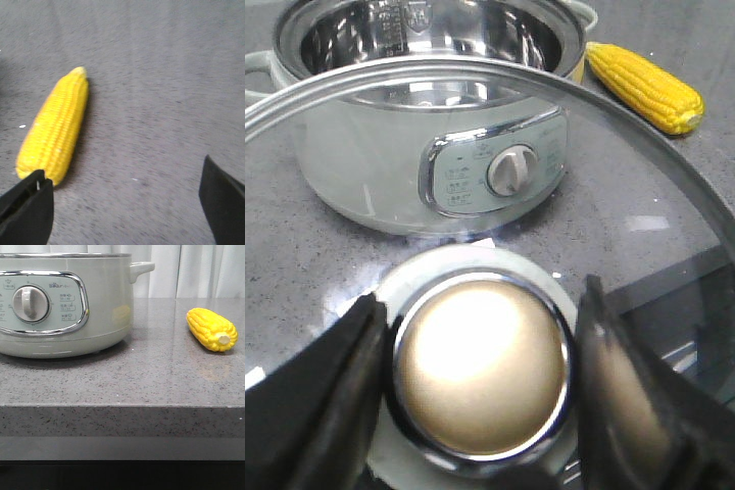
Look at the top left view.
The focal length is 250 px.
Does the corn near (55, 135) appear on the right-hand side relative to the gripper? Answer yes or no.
no

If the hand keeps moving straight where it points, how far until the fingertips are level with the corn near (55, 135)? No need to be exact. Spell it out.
fourteen centimetres

